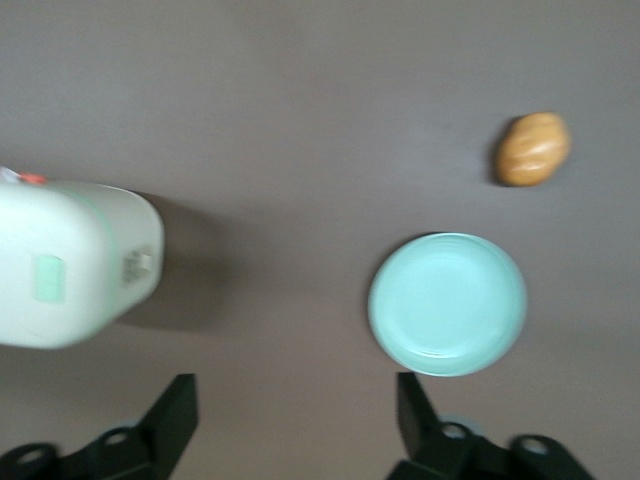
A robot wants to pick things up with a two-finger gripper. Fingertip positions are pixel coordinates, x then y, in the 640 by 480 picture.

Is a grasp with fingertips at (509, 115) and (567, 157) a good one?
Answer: Yes

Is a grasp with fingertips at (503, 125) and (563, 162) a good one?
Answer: Yes

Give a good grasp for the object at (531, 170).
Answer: [[494, 142], [559, 167]]

